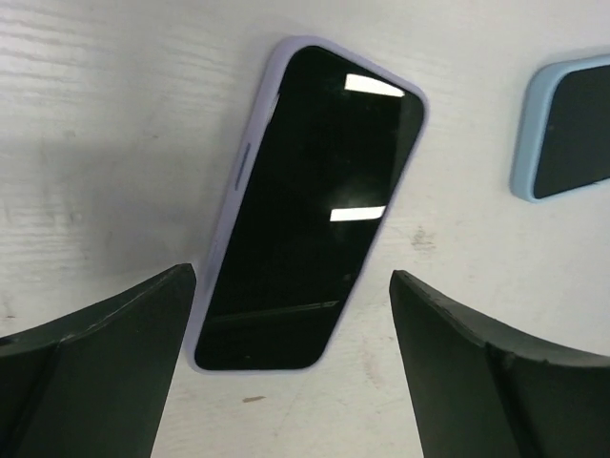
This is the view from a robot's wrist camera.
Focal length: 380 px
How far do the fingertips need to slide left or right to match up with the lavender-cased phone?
Right by 0.3 inches.
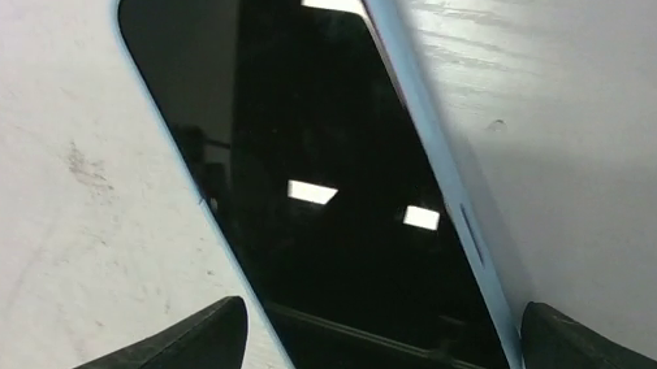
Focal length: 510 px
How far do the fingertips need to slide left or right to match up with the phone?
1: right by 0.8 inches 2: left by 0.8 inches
2
